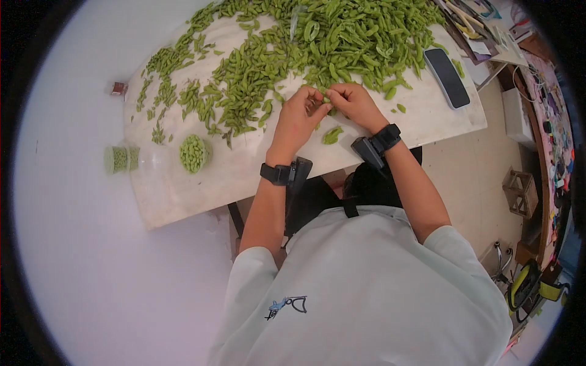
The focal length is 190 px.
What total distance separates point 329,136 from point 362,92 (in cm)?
11.6

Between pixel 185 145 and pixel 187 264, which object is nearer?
pixel 185 145

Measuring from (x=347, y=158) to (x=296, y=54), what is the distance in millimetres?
262

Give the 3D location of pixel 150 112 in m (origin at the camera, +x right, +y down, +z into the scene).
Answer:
(-0.536, -0.280, 0.461)

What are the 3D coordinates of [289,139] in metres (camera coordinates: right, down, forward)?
(-0.019, -0.086, 0.304)

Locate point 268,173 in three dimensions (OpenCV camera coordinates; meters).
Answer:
(-0.057, -0.032, 0.323)

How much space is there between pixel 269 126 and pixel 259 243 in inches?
9.67

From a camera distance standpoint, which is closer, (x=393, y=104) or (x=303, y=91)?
(x=303, y=91)

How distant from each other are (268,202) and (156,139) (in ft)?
1.583

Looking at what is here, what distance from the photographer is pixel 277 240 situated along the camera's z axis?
1.167 feet

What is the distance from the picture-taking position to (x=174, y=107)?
0.434 m

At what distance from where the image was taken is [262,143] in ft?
1.324

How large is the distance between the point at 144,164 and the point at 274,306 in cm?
63.5

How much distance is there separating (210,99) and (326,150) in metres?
0.328

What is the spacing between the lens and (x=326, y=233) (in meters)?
0.380

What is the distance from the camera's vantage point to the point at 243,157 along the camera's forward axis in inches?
16.49

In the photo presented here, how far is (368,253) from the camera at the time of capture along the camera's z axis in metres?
0.289

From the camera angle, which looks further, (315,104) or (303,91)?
(315,104)

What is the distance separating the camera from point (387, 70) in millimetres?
307

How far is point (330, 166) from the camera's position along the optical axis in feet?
1.245

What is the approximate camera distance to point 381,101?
34.0cm
